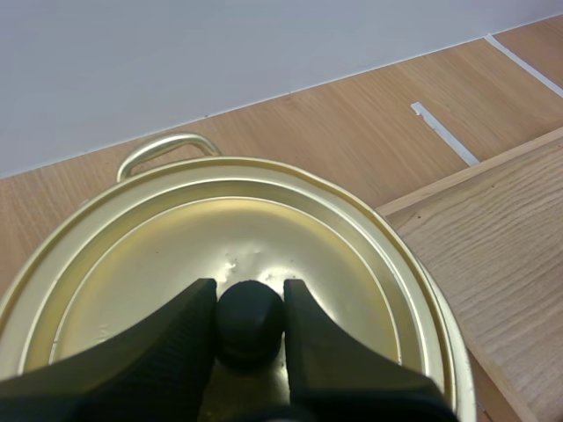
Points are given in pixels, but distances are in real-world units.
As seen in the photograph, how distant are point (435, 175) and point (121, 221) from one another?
231mm

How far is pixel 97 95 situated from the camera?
0.23 meters

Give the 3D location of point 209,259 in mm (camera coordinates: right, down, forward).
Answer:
(-32, 20, 139)

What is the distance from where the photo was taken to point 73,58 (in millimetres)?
199

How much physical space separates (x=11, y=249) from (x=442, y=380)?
0.24 m

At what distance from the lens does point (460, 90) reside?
0.33 metres

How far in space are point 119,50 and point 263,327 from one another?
19.5cm

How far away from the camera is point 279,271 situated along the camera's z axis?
0.14 metres

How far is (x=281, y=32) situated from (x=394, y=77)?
0.13 metres

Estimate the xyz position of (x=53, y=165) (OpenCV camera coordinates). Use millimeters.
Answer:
(-162, -31, 234)

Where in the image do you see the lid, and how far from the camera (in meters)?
(265,224), 0.149 meters

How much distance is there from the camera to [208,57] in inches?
9.62

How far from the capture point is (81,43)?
0.19 metres

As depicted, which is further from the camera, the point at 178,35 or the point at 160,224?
the point at 178,35

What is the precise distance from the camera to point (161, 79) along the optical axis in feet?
0.79

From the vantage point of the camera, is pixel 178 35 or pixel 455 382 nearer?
pixel 455 382

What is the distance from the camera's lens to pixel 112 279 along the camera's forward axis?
12.6 cm

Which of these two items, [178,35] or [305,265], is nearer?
[305,265]
